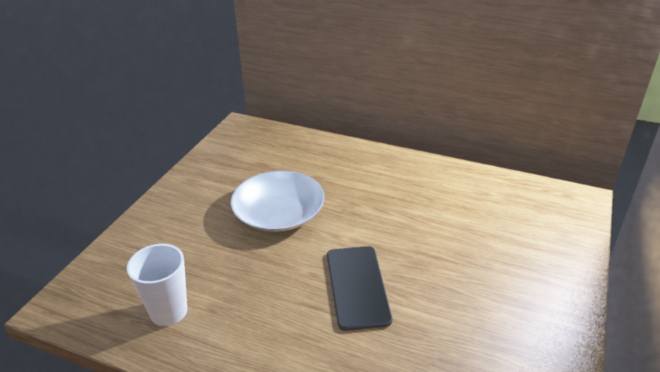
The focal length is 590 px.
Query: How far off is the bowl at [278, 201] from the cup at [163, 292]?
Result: about 30.5 cm
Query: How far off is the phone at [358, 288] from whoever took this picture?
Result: about 83.6 cm
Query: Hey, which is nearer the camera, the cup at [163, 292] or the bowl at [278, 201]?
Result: the cup
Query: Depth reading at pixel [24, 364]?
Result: about 159.3 cm
